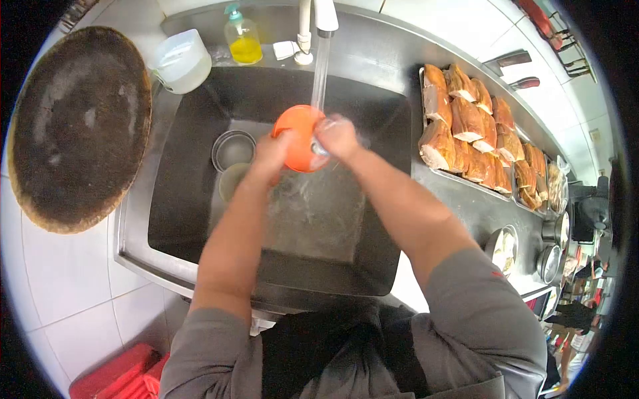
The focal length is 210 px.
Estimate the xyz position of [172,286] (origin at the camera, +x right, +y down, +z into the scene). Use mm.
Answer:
(-338, 198, 378)

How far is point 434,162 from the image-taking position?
1.163ft

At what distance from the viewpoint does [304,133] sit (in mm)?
405

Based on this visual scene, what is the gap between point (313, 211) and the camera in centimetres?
73.0

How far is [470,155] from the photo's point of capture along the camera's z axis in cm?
37.9

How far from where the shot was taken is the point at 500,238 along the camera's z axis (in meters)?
0.36

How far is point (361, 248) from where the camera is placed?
72.5 cm

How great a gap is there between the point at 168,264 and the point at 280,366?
33.5 cm

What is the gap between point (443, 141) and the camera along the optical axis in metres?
0.32

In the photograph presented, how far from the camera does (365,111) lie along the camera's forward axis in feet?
1.86

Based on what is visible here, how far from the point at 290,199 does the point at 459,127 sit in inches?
22.81

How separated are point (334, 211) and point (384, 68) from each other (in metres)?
0.50

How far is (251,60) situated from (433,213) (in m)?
0.54

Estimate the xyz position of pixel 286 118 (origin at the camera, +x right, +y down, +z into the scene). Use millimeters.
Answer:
(-50, -165, 368)

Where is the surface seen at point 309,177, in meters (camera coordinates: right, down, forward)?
(-0.010, -0.094, 0.726)

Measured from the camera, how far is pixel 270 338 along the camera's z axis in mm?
338
